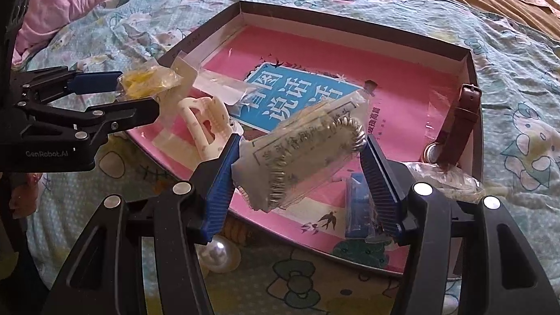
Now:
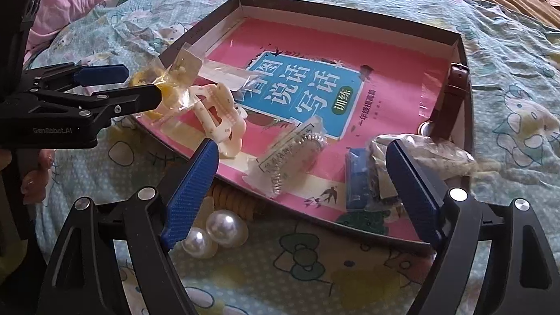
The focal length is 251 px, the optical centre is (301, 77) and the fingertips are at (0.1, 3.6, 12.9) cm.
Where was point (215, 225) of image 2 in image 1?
[205, 251]
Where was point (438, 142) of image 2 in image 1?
[446, 169]
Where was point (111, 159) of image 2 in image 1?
[101, 170]
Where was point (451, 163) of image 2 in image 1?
[459, 192]
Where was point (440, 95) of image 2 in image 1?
[449, 116]
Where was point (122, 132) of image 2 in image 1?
[113, 142]
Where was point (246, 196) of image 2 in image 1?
[237, 220]
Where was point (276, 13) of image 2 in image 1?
[278, 22]
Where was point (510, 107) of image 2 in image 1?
[519, 127]
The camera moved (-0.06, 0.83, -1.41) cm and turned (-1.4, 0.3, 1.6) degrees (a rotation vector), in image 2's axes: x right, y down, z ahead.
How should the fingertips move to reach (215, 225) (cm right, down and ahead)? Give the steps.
Same point in image 1: (205, 251)
Lens distortion: too large to triangulate
Depth ≈ 12.6 cm
Right of the camera ≈ -5.2 cm
Down from the camera ≈ 9.0 cm
Offset = (right, down, depth) - fingertips = (-5.2, 9.0, 12.6) - (0.1, 3.6, 12.9) = (-5.3, 5.4, -0.3) cm
Would the fingertips close on that exact spot? no
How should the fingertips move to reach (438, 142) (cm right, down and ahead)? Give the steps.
Same point in image 1: (446, 169)
Lens distortion: too large to triangulate
Depth ≈ 13.9 cm
Right of the camera ≈ 8.7 cm
Down from the camera ≈ 4.1 cm
Offset = (right, down, depth) - fingertips = (8.7, 4.1, 13.9) - (0.1, 3.6, 12.9) = (8.6, 0.5, 1.0) cm
Would the fingertips close on that exact spot? no
